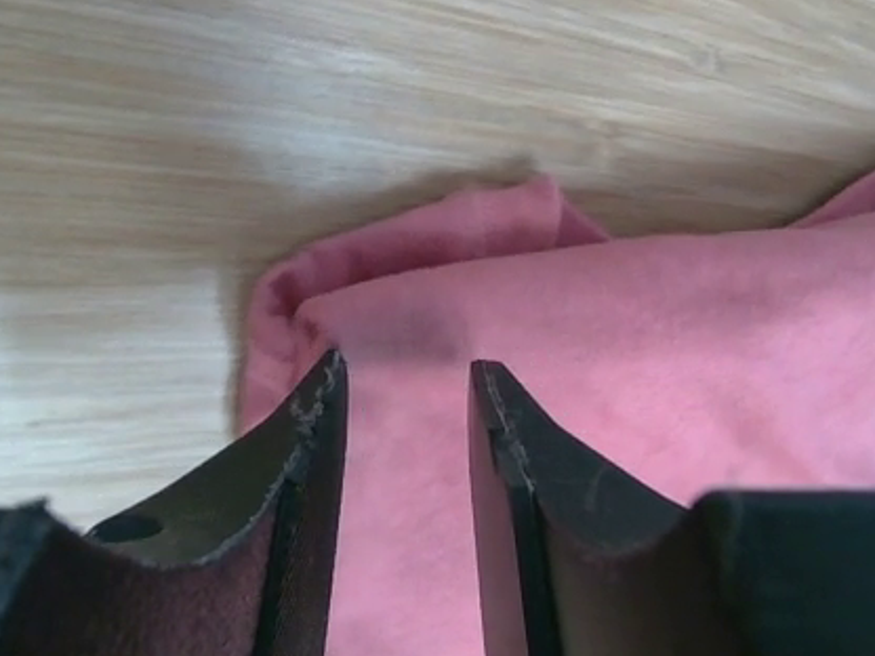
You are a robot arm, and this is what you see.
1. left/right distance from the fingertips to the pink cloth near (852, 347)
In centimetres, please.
right 11.8 centimetres
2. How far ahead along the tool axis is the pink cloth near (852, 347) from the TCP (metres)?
0.043 metres
